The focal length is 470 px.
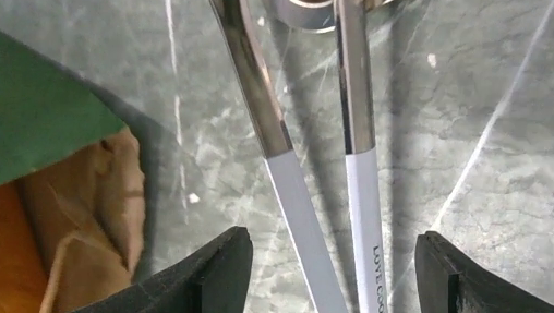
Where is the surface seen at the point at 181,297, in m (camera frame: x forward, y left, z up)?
(0.096, 0.018, -0.028)

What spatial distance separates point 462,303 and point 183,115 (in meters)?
0.239

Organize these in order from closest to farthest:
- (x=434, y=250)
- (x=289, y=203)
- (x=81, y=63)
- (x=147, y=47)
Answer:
(x=434, y=250) < (x=289, y=203) < (x=147, y=47) < (x=81, y=63)

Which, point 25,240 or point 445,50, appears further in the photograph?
point 25,240

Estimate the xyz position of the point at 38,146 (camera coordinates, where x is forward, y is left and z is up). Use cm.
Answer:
(28.3, 12.9, 0.5)

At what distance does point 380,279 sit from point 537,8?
0.420ft

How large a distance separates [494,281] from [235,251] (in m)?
0.070

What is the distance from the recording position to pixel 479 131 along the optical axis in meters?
0.181

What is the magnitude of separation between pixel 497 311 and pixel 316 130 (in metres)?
0.165

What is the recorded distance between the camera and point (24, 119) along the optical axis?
0.289 metres

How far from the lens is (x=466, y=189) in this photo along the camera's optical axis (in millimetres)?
189

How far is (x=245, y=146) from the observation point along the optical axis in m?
0.269

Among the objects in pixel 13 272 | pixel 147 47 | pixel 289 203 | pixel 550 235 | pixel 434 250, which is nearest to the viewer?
pixel 434 250

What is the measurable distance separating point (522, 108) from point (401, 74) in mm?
52

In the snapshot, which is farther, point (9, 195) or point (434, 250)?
point (9, 195)

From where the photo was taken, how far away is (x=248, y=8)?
0.738 ft

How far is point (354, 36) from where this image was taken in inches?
7.36

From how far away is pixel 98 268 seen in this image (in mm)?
344

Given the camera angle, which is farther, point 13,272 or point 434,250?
point 13,272

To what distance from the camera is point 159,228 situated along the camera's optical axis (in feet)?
1.114

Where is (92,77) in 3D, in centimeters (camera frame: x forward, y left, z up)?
(35.3, 12.5, 5.4)

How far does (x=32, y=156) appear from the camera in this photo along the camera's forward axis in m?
0.280

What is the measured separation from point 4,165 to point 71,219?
97mm
